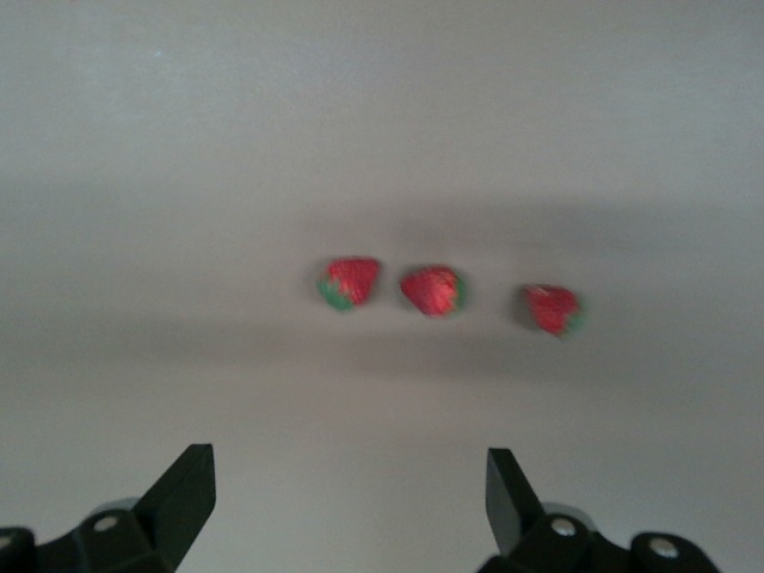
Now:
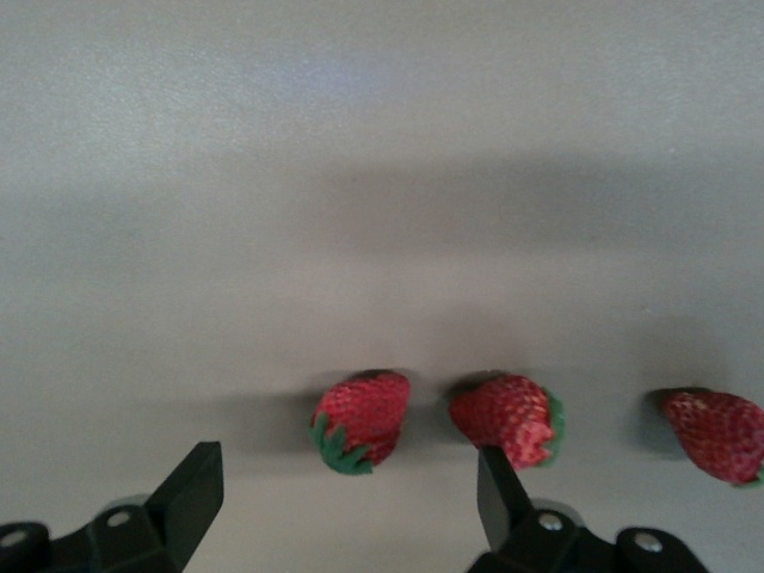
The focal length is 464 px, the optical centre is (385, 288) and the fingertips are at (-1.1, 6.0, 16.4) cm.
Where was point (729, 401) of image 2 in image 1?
[559, 290]
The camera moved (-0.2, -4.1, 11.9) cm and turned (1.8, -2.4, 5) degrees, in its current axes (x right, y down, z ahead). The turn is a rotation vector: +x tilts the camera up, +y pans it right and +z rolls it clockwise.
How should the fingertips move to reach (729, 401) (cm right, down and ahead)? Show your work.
Match in image 1: (559, 290)
Lens distortion: small
Without the rotation = (559, 290) rotated by (-1.8, 2.4, -5) degrees = (582, 288)
Parallax in x = 582 − 729 = -147 px
Pixels from centre = 582 − 385 = 197 px
Depth = (focal length × move right − pixels from centre × move ahead) ÷ parallax = (464 × (-0.2) − 197 × 11.9) ÷ (-147) = (-92.8 − 2344.3) ÷ (-147) = -2437.1 ÷ (-147) = 16.6 cm
Right of the camera ≈ 12.5 cm
Down from the camera ≈ 4.1 cm
From the fingertips = (right, down, depth) − fingertips = (12.5, 4.1, 16.6) − (-1.1, 6.0, 16.4) = (13.6, -1.9, 0.2) cm
If I closed now, would that point be between the fingertips? no
